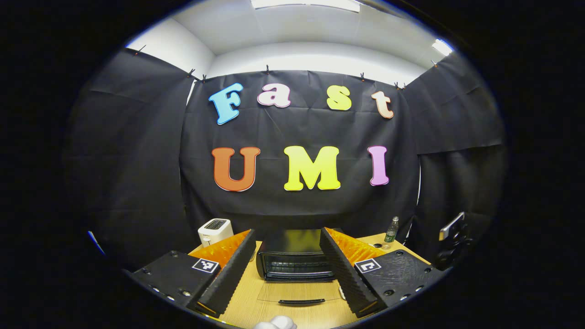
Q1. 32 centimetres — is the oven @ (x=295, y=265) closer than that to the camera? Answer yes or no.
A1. no

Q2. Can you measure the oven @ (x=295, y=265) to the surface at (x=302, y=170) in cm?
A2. 55.8 centimetres

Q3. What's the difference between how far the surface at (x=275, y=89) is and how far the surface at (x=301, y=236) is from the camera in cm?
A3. 38.1 centimetres

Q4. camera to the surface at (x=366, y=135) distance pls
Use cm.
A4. 82.7 centimetres

